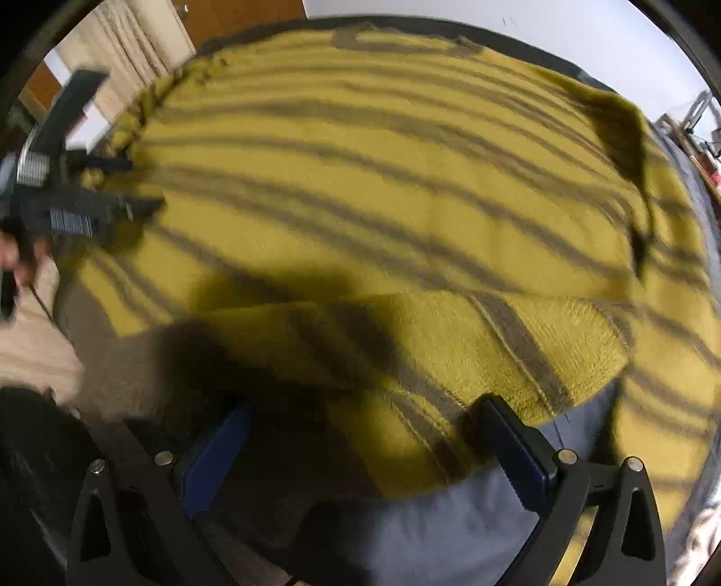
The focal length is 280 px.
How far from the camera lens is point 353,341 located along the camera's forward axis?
12.4cm

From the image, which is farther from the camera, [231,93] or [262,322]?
[231,93]

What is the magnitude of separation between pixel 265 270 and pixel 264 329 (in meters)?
0.034

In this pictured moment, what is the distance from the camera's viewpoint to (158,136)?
0.204m

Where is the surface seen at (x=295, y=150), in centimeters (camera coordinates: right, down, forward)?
(-4.7, -11.4, 16.5)

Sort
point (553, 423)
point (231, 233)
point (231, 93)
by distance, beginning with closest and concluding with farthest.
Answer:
1. point (553, 423)
2. point (231, 233)
3. point (231, 93)

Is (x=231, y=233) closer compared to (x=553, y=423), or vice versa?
(x=553, y=423)

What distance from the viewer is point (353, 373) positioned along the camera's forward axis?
12.1 cm

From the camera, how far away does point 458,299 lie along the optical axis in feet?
0.405

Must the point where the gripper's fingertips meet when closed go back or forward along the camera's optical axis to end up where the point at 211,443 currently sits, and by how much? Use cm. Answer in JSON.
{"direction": "back", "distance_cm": 5.2}

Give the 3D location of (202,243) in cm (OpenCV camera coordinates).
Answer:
(-10.1, -4.5, 14.9)

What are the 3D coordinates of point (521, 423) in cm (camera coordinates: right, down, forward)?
(5.9, 4.1, 8.6)

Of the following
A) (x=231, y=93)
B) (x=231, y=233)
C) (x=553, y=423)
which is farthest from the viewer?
(x=231, y=93)

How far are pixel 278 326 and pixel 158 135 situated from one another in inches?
11.82

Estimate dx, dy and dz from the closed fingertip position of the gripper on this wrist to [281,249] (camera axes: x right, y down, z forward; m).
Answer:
(-0.046, -0.072, 0.014)

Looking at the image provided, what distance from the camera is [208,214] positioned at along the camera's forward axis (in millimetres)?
155

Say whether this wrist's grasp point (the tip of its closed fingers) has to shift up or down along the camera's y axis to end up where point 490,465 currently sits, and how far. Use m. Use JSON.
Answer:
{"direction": "down", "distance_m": 0.035}

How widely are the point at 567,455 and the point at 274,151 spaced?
0.233 metres

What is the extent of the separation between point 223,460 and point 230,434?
1.1 centimetres

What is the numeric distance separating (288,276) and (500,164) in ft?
0.501

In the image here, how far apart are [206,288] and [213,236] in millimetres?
34

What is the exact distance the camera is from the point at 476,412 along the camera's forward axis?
112mm

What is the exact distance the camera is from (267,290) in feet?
0.455

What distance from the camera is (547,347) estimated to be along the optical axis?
0.111 m

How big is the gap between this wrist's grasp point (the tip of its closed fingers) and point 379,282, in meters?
0.053

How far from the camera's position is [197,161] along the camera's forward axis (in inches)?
6.90
